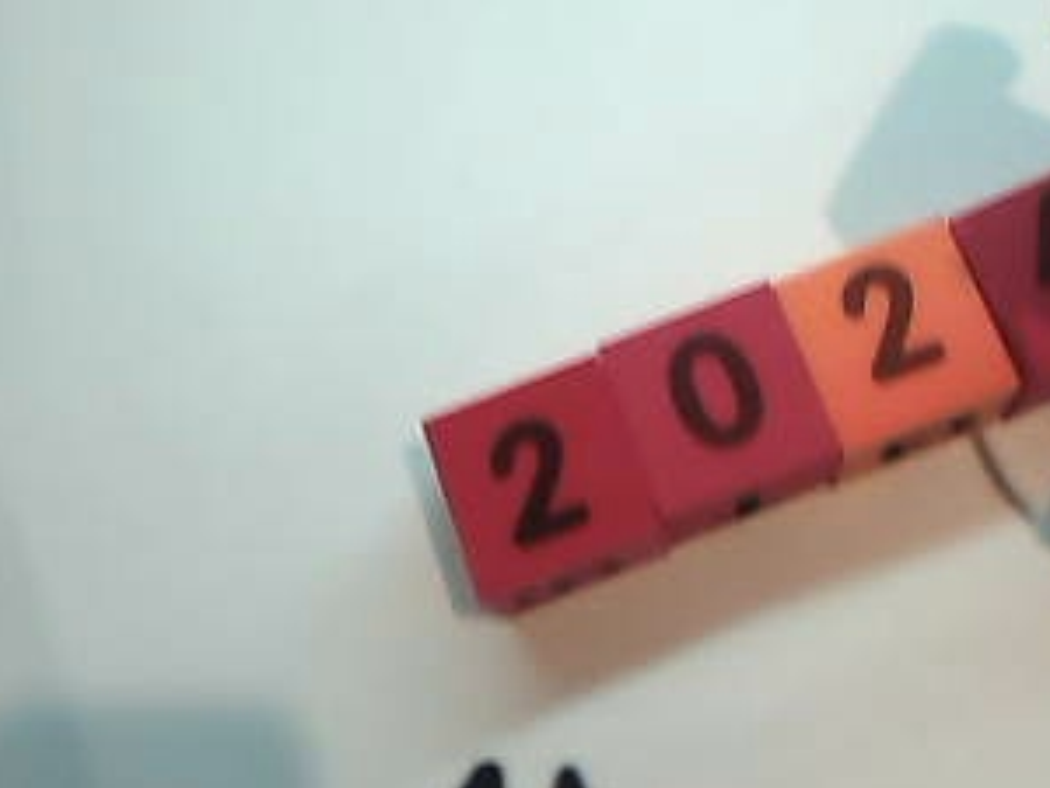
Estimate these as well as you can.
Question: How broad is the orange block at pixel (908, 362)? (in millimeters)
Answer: 49 millimeters

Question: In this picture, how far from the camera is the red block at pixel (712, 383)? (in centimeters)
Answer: 42.2 centimeters

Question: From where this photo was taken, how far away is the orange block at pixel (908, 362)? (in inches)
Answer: 16.6 inches

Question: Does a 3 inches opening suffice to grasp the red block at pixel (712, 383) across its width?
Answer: yes

